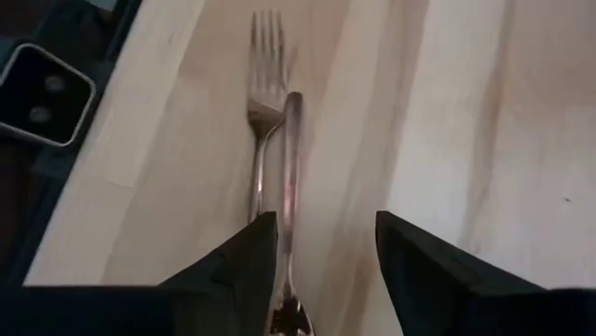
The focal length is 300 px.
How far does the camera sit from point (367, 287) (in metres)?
0.148

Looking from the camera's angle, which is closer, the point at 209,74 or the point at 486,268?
the point at 486,268

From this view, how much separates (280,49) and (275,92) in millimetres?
29

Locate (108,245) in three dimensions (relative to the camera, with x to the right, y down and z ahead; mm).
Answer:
(-105, 42, 166)

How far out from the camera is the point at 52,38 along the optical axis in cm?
15.7

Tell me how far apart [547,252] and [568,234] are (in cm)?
1.4

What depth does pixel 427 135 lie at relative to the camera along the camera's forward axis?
162 millimetres

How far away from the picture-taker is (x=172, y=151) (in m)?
0.175

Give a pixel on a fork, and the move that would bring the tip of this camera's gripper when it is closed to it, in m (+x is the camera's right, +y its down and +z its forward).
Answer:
(264,103), offset (-0.031, -0.057, 0.067)

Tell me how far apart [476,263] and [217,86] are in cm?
16.1

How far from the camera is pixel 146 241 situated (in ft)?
0.539

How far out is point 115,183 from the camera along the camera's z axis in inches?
6.84

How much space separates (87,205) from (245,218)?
94mm

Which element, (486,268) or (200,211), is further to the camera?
(200,211)

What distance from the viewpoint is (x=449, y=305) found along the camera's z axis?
6.3cm

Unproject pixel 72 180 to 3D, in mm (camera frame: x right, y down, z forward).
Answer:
(-134, 6, 177)

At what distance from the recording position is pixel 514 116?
16.0cm
